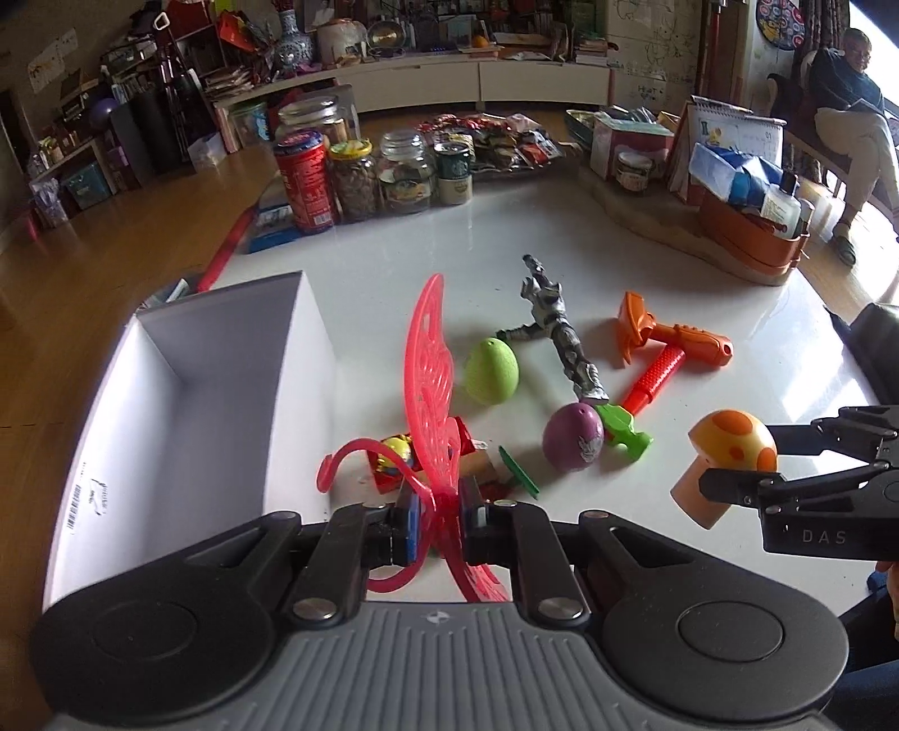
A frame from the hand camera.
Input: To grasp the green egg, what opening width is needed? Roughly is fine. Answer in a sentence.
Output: Side to side, the width of the green egg is about 2 inches.
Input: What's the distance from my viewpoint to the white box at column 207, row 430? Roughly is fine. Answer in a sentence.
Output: The scene depth at the white box at column 207, row 430 is 15 inches.
